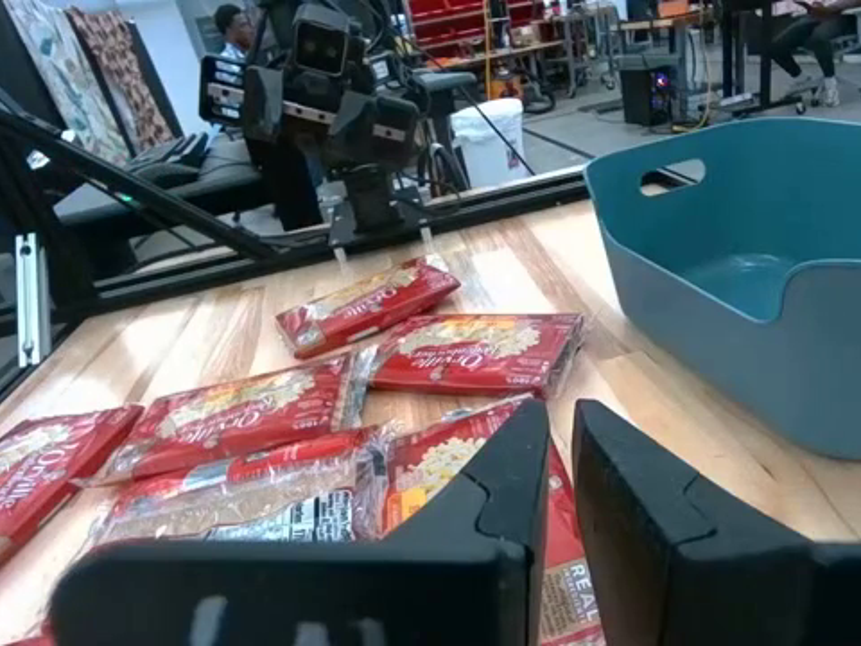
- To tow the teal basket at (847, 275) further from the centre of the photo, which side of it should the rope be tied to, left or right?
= right
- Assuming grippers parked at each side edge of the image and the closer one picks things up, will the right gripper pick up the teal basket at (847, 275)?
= yes
